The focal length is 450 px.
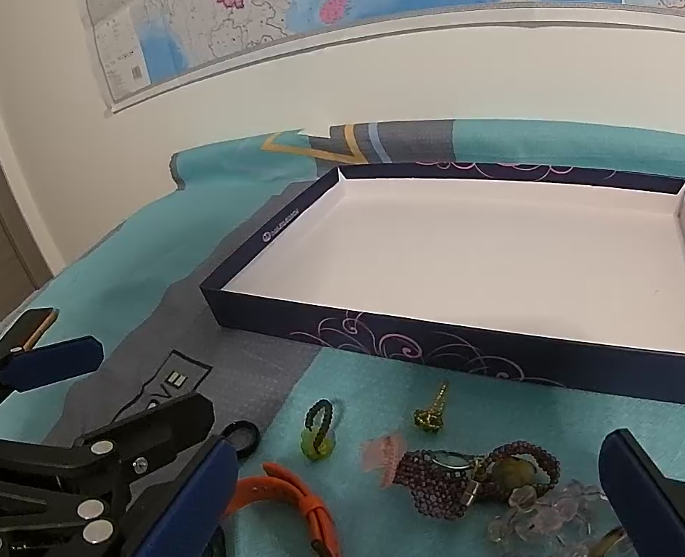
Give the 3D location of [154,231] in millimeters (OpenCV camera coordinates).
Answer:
(-219, -57, 484)

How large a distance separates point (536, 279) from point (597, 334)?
5.6 cm

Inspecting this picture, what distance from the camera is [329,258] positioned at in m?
0.32

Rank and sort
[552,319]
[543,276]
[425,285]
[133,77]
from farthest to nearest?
[133,77], [425,285], [543,276], [552,319]

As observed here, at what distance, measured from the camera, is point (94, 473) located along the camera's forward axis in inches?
3.86

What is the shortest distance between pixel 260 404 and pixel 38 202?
134.6 centimetres

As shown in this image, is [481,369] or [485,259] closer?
[481,369]

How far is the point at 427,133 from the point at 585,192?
6.80 inches

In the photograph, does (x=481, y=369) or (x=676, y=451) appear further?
(x=481, y=369)

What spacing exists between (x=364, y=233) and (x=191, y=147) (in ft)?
1.38

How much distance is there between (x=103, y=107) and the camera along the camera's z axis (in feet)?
2.31

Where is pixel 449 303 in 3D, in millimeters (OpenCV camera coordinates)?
(61, 14, 248)

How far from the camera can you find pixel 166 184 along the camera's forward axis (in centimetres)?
72.0

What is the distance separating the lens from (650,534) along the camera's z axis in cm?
6.5

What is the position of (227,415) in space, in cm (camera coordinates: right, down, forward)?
(-6.3, 7.1, 22.4)

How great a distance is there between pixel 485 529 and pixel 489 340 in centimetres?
8.1

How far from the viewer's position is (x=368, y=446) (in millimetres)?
185

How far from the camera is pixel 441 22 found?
0.36 m

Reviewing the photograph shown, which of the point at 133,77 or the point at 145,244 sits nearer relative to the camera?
the point at 145,244

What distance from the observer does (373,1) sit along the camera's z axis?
14.90 inches

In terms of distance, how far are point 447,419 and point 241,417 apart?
10.6cm

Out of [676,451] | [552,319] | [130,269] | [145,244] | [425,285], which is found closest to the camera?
[676,451]

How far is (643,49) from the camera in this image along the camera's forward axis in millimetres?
273
